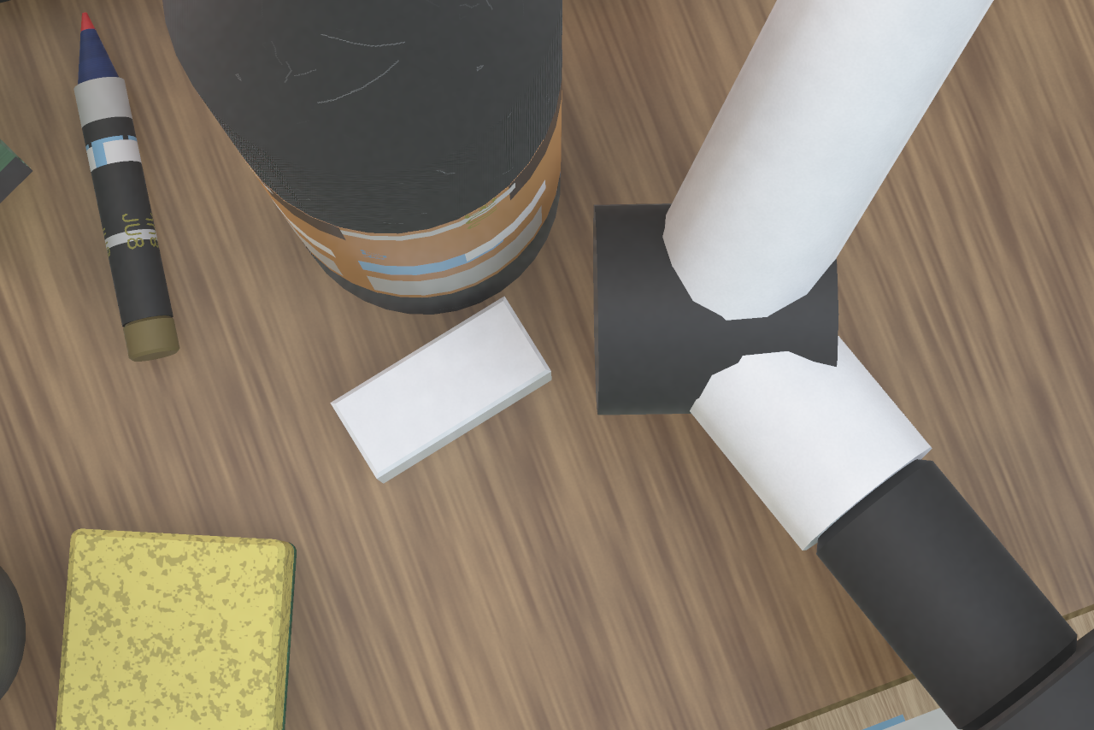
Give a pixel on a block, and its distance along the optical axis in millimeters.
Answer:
[442,390], 672 millimeters

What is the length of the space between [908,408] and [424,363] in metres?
0.157

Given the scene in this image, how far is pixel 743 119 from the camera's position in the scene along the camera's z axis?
55.8 cm

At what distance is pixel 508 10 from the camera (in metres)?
0.459

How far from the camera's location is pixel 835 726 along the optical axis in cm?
140.7

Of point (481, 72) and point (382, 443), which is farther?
point (382, 443)

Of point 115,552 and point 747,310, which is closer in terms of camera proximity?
point 747,310

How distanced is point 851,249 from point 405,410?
155 mm

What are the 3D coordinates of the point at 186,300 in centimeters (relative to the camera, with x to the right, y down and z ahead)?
(-11.6, -2.1, 70.5)

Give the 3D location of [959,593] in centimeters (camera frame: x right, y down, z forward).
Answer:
(11.0, 6.1, 58.2)

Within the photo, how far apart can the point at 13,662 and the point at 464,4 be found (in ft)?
1.017

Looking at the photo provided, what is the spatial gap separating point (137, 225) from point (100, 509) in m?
0.091

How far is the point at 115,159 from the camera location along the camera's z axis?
69.3 centimetres

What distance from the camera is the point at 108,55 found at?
704 mm

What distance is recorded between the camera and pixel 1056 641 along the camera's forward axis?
58.2 cm

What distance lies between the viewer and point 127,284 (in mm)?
689

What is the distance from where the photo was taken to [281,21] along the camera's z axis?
0.438 meters

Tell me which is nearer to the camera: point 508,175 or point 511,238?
point 508,175
